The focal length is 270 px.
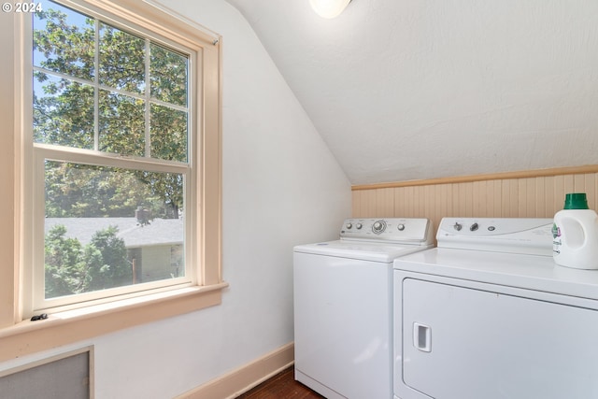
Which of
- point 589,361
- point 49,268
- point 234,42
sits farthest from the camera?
point 234,42

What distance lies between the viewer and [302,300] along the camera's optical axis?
1650 millimetres

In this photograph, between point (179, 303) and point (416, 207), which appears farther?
point (416, 207)

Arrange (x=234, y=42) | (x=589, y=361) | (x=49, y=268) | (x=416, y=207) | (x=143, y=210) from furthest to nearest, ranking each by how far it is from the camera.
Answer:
(x=416, y=207) → (x=234, y=42) → (x=143, y=210) → (x=49, y=268) → (x=589, y=361)

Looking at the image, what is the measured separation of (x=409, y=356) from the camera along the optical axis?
1.19 m

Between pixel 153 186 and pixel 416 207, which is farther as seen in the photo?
pixel 416 207

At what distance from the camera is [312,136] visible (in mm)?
2068

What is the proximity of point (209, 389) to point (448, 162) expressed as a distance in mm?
1971

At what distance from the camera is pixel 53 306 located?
1066 millimetres

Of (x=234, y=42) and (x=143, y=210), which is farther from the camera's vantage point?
(x=234, y=42)

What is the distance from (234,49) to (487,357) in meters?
1.93

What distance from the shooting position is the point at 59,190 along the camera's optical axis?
42.9 inches

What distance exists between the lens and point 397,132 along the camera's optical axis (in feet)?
5.80

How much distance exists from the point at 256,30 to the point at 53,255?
1618 millimetres

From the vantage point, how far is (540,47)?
1141 mm

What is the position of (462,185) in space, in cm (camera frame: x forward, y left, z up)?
(180, -110, 9)

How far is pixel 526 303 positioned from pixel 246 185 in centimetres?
140

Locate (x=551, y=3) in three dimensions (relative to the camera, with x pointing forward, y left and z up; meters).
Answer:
(1.03, -0.98, 0.76)

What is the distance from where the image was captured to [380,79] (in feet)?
5.12

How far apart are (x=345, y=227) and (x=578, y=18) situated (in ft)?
5.14

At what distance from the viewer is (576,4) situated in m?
1.00

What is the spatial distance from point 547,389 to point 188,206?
1.64 m

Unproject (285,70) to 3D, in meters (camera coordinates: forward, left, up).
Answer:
(1.83, 0.09, 0.88)
